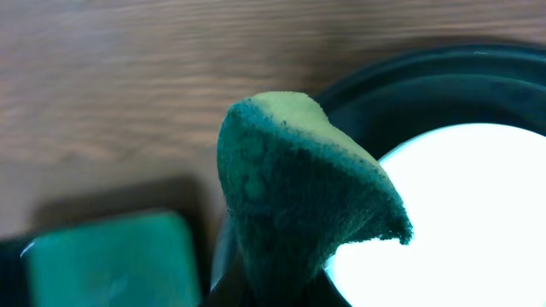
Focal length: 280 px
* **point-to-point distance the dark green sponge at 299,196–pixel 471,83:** 21.0 cm
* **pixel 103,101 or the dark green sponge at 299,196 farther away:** pixel 103,101
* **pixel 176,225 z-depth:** 24.2 cm
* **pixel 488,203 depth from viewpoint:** 20.3 cm
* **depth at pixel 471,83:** 20.4 cm
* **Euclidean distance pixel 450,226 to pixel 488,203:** 3.2 cm
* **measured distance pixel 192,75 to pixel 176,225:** 13.3 cm
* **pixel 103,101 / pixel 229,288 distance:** 25.9 cm
